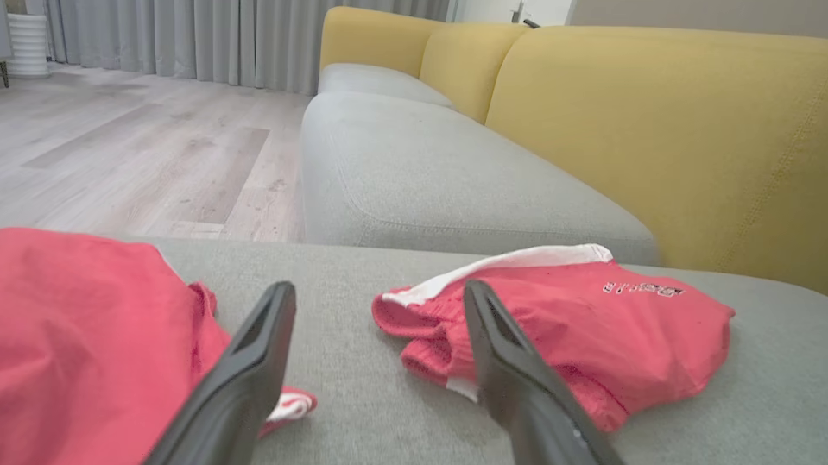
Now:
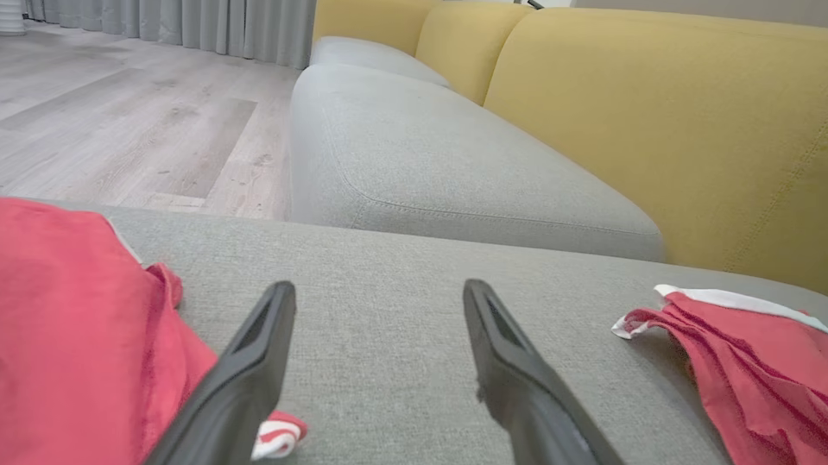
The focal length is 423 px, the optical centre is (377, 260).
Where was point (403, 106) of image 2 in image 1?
[405, 130]
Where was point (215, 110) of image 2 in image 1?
[230, 140]
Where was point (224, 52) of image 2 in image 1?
[237, 83]
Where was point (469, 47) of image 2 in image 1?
[469, 67]
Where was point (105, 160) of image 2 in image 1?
[130, 192]
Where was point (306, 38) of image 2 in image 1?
[314, 65]
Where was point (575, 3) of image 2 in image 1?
[570, 21]
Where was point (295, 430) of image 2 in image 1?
[308, 400]
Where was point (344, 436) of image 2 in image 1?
[347, 410]
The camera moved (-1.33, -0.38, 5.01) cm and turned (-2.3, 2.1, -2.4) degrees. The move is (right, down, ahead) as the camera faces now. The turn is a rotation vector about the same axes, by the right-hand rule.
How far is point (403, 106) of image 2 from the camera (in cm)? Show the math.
In image 1: (405, 130)
Lens distortion: small
Without the rotation = (405, 130) rotated by (2.3, -2.1, 2.4) degrees = (396, 112)
Shift in x = 396 - 403 = -7 px, too small to triangulate
Estimated depth: about 88.7 cm
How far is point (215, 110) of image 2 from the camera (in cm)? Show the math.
In image 1: (230, 140)
Lens distortion: small
Without the rotation = (230, 140) rotated by (2.3, -2.1, 2.4) degrees = (216, 113)
Shift in y = 113 - 110 = 3 px, too small to triangulate
Estimated depth: about 185.9 cm
